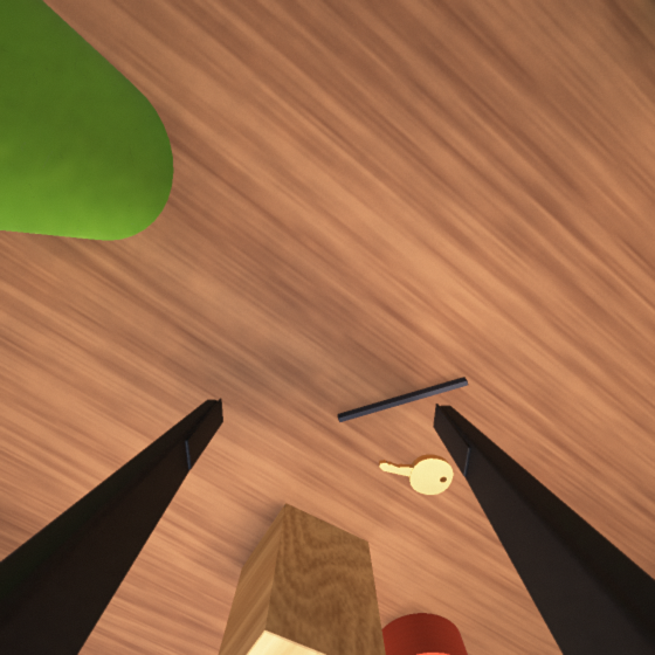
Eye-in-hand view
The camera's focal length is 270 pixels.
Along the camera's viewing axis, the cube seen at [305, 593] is 0.123 metres out.
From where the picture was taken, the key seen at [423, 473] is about 0.152 metres away.
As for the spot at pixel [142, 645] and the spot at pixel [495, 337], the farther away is the spot at pixel [142, 645].
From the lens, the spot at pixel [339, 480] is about 0.157 metres away.
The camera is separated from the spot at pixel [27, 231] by 0.089 metres.
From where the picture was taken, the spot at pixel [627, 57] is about 0.110 metres away.
